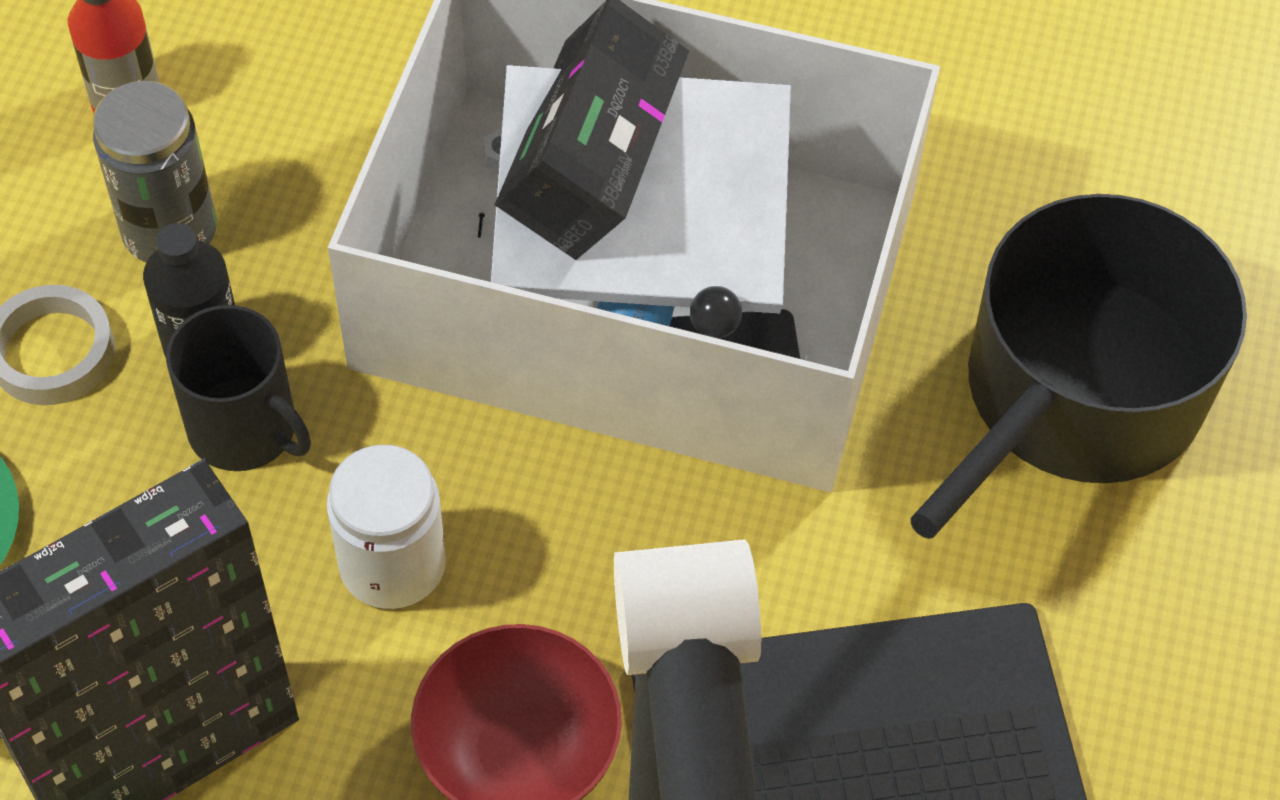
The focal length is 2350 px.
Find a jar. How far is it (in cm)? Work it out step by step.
Position in the image: (152, 164)
Opposite edges: (105, 181), (201, 153)
Apparent span = sqrt((201 - 105)**2 + (181 - 153)**2) = 100 px
Physical span ~ 7.7 cm
Depth = focal length * physical span / apparent span = 2350 * 7.7 / 100 = 180.9 cm
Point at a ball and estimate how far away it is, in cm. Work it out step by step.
Position in the image: (715, 311)
Opposite edges: (690, 312), (741, 312)
Apparent span = 741 - 690 = 51 px
Physical span ~ 3.8 cm
Depth = focal length * physical span / apparent span = 2350 * 3.8 / 51 = 175.1 cm
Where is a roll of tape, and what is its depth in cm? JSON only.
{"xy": [71, 378], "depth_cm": 184.5}
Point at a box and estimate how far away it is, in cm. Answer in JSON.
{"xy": [676, 207], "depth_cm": 181.0}
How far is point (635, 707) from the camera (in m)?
1.090
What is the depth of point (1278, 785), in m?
1.715
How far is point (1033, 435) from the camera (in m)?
1.815
